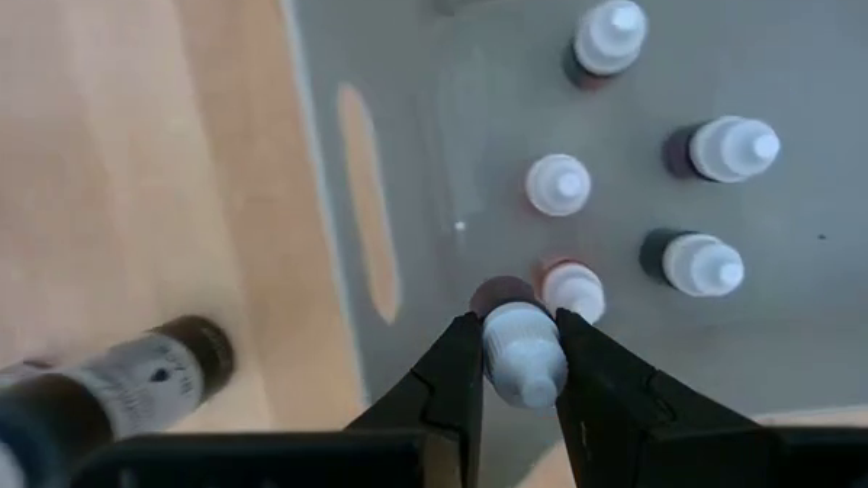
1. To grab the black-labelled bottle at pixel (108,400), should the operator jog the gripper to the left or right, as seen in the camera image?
left
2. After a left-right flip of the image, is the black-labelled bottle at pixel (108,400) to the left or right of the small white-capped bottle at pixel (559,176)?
right
